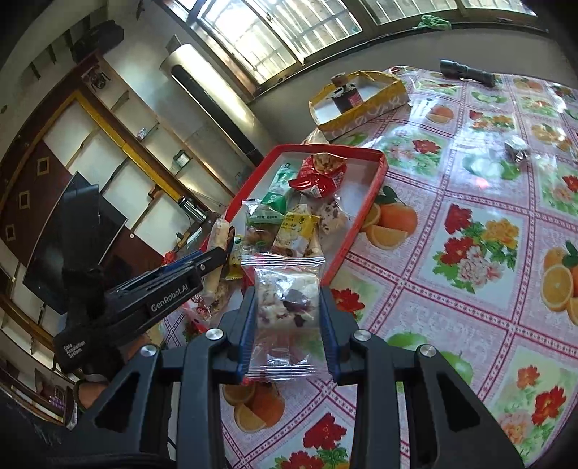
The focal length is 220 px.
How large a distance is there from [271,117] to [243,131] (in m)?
0.34

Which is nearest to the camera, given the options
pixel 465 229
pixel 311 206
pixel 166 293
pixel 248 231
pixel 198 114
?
pixel 166 293

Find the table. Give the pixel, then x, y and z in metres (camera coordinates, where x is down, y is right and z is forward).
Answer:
[451, 235], at (-0.003, 0.165, 0.178)

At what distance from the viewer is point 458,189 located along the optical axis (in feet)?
0.65

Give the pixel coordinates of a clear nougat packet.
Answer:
[287, 307]

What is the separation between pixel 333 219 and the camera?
0.23 m

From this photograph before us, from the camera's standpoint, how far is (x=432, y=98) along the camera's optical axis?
28.9 centimetres

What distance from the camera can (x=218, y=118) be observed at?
163.9cm

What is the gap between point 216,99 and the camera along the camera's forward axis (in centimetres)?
152.3

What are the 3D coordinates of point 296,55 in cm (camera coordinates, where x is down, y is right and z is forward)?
(-134.8, 7.2, 123.1)

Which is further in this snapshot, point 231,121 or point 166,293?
point 231,121

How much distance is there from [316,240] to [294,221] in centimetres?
3.2

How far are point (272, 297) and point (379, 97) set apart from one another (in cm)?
36.2

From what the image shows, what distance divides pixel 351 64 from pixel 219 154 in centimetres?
152.4

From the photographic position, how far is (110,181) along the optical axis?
1467 mm

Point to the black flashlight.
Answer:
[466,72]

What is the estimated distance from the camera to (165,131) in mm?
1639

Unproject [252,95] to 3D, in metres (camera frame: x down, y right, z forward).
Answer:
(-1.338, -0.323, 1.769)

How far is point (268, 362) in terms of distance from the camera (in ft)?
0.34

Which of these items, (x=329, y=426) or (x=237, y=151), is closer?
(x=329, y=426)
